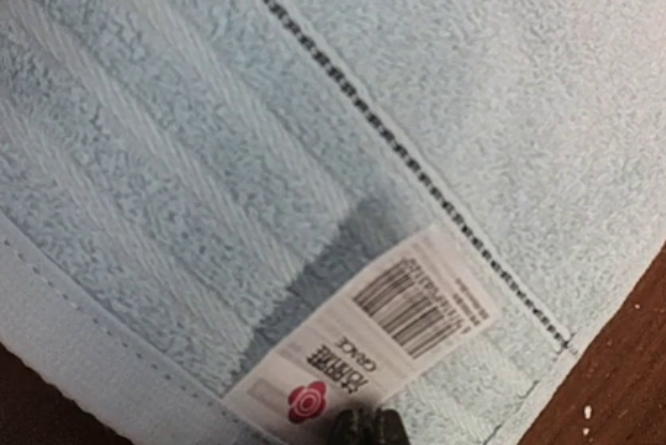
claw tip to the towel @ column 315, row 40 distance ... 8.0 cm
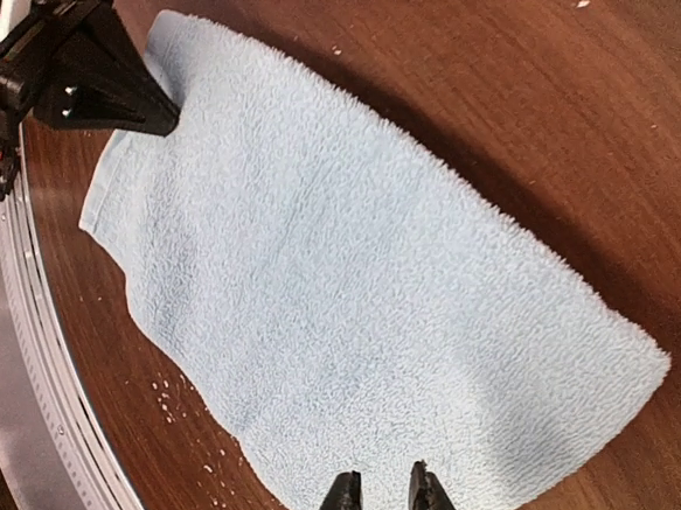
claw tip to the towel @ column 367, row 321 distance ... 7.0 cm
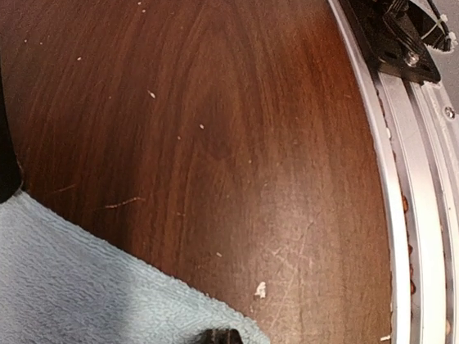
claw tip to the towel @ column 53, row 308 distance ... 6.8 cm
